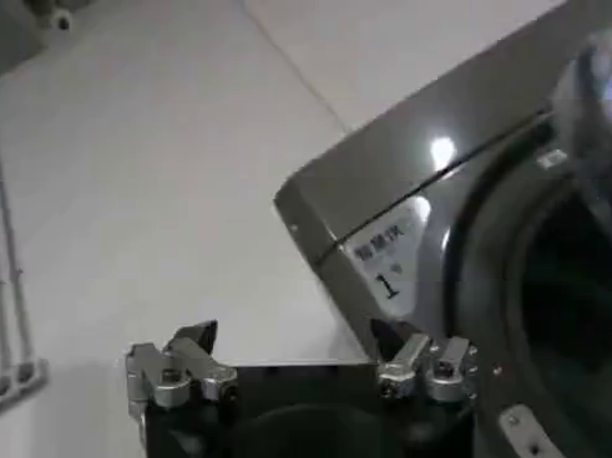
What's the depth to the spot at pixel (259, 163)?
170.9 cm
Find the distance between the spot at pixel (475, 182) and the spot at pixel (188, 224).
130.3 cm
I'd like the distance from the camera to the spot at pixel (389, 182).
57.1 cm
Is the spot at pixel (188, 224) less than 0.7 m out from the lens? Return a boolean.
false
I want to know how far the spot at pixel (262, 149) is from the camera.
173.5 cm
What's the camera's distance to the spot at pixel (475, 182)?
54.7 cm
